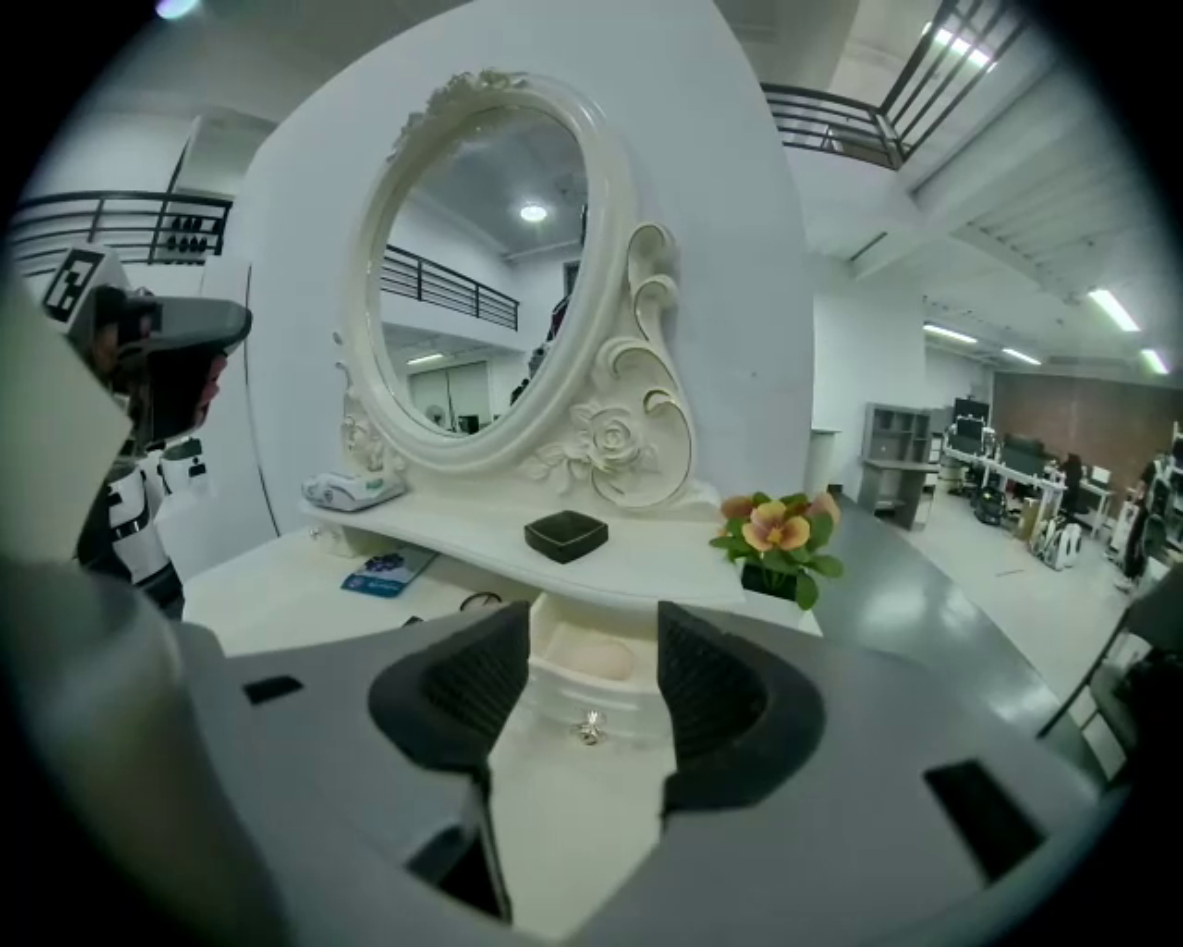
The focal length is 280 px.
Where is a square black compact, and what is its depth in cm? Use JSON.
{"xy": [566, 535], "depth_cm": 25.8}
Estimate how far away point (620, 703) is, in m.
0.14
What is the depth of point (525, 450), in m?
0.34
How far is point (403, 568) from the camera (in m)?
0.37
